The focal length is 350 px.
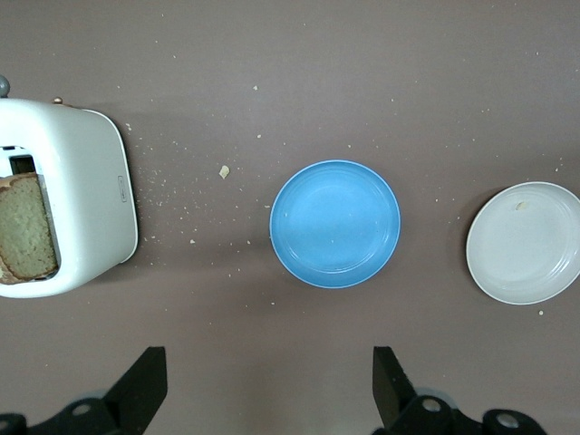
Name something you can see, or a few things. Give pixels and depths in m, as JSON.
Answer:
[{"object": "blue plate", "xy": [335, 223], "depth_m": 0.552}, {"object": "toaster", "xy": [91, 208], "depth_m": 0.419}]

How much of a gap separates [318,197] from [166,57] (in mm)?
302

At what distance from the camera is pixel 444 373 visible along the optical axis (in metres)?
0.610

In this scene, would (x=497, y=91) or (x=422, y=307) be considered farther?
(x=422, y=307)

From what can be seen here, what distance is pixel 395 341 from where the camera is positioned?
1.960 ft

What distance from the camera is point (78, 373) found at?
0.596 m

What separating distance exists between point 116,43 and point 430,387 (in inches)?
29.50

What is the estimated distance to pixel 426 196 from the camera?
0.552 meters

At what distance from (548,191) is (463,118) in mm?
177

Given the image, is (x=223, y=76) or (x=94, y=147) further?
(x=223, y=76)

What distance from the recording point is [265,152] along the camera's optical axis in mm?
535

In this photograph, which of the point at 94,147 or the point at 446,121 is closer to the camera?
the point at 94,147

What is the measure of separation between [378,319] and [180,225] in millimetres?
359

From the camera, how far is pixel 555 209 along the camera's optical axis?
54.9 centimetres

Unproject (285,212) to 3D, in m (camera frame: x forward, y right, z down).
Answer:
(0.544, -0.013, -0.014)

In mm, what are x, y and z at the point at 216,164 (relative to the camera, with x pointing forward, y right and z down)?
(536, -118, -87)

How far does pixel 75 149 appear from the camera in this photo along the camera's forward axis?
15.71 inches

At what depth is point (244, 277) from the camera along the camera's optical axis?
57.1 cm
